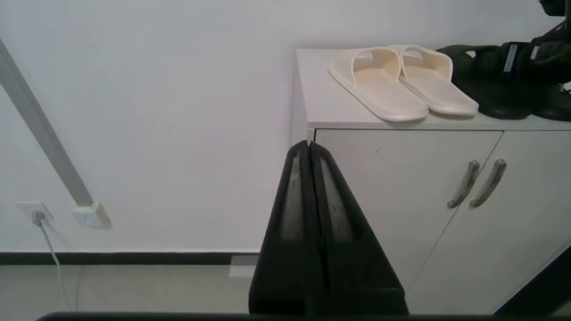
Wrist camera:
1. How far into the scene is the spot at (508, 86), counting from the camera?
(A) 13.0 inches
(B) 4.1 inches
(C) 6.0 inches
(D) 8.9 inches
A
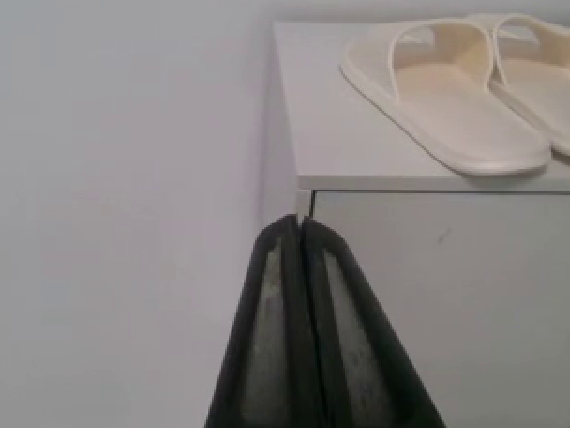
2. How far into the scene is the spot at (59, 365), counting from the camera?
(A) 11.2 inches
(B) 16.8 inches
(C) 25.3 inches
C
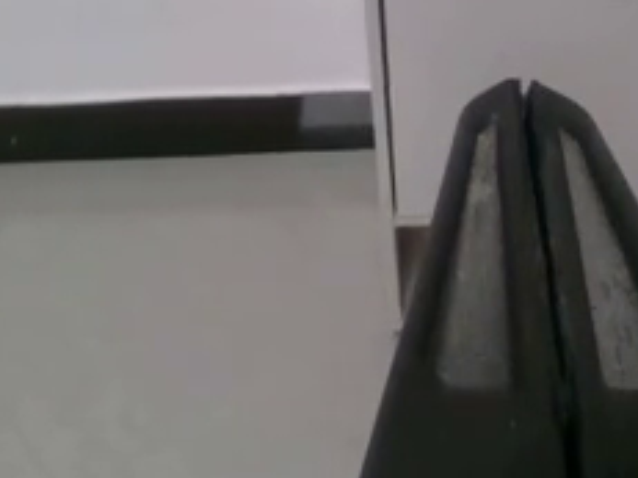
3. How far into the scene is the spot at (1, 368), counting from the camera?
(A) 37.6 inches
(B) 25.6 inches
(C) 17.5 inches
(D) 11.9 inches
B
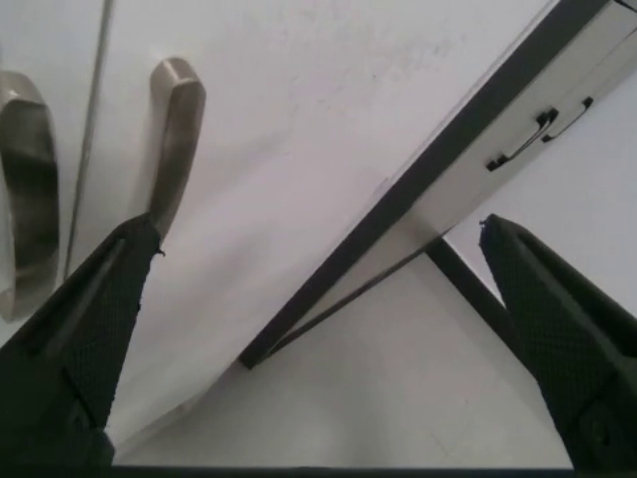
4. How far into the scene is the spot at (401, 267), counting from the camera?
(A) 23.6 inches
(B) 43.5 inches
B
